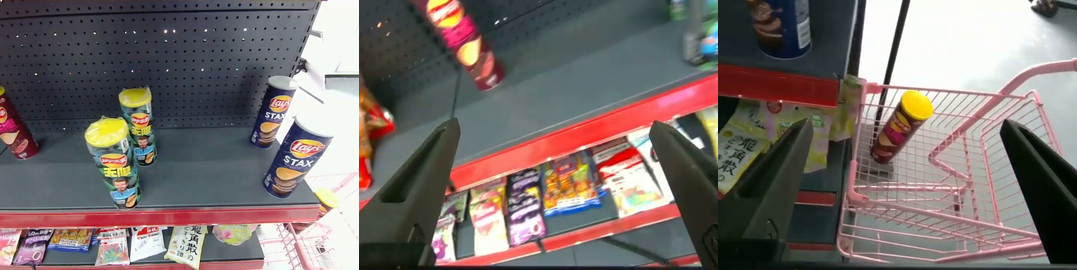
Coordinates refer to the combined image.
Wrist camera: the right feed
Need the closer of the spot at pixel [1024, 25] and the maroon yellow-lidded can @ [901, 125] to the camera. maroon yellow-lidded can @ [901, 125]
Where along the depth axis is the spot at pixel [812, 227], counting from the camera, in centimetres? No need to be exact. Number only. 96
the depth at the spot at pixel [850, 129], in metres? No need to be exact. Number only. 0.72
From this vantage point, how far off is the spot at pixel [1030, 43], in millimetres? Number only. 2394
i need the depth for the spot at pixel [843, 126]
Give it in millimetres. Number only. 705
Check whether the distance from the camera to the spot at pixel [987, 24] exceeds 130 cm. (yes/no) Yes
